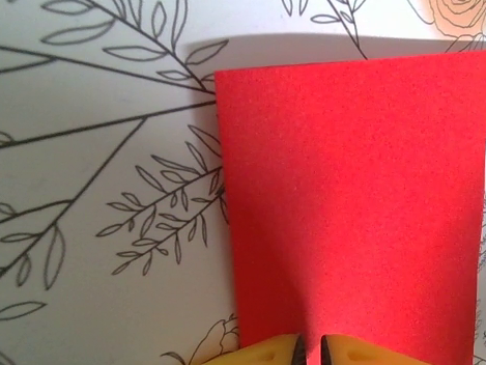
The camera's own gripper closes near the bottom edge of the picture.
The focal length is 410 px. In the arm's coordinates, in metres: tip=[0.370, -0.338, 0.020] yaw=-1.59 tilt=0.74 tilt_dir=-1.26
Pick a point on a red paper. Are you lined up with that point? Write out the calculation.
Red paper: pixel (354, 159)
Going straight down, the gripper lands at: (307, 349)
Gap right in the image ≈ 0.012 m
Gap up in the image ≈ 0.043 m
Image right, in the arm's axes = (cos(yaw), sin(yaw)) = (cos(-1.59), sin(-1.59)) = (-0.019, -1.000)
Image up, in the arm's axes = (-sin(yaw), cos(yaw)) = (1.000, -0.019)
Move = gap right × image right + gap up × image up = 0.012 × (-0.019, -1.000) + 0.043 × (1.000, -0.019) = (0.043, -0.013) m
Goal = tip + move = (0.370, -0.338) + (0.043, -0.013) = (0.413, -0.351) m
Length of the move = √(0.043² + (-0.013)²) = 0.045 m
Lined up (within 0.02 m)? 0.045 ≥ 0.02, so no
